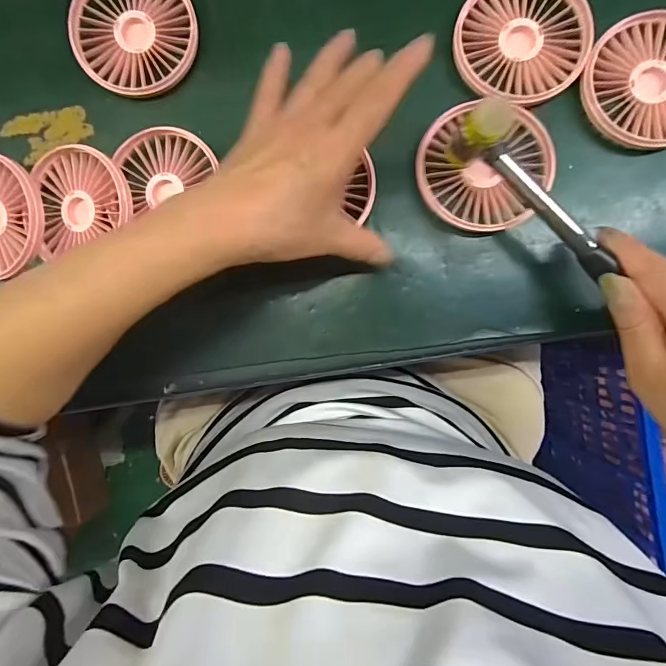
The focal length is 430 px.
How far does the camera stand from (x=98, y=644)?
166 millimetres

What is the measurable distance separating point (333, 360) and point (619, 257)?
0.19 metres

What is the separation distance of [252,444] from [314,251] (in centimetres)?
12.1

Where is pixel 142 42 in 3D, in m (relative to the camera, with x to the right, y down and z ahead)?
(-0.139, -0.211, 0.295)

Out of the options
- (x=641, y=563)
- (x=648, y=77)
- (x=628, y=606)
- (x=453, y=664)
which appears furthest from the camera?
(x=648, y=77)

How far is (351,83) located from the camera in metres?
0.24

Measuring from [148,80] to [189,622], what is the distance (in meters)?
0.33

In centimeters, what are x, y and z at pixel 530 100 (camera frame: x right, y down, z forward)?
(13.4, -15.9, 29.5)

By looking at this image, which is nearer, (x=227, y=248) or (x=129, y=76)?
(x=227, y=248)

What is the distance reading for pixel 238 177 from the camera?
0.21 metres

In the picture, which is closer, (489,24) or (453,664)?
(453,664)

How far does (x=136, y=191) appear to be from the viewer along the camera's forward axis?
0.30 m

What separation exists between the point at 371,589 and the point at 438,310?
0.18 m

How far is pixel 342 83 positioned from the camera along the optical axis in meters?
0.24

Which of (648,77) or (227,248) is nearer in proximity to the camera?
(227,248)

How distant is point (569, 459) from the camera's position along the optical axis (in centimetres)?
89.6

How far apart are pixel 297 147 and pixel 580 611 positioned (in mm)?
255

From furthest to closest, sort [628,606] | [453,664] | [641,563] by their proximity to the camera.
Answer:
[641,563]
[628,606]
[453,664]

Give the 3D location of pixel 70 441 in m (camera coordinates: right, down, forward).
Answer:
(-0.559, 0.229, 0.898)

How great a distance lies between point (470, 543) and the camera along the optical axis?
220 mm

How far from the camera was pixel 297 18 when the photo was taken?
304 millimetres

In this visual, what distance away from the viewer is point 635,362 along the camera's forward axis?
25.4 centimetres
